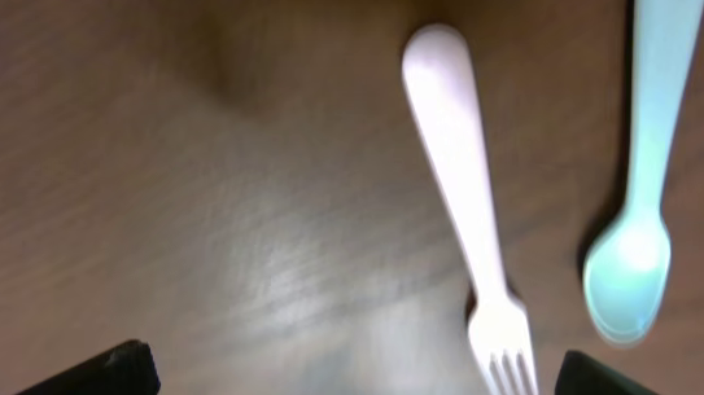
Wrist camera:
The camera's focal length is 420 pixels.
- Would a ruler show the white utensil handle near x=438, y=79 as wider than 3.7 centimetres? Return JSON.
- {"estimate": false}
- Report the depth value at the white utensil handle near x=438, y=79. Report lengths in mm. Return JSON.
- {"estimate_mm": 141}
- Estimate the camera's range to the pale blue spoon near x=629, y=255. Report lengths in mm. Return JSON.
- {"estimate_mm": 163}
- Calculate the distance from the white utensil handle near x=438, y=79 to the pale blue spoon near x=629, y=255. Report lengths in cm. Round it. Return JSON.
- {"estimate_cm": 10}
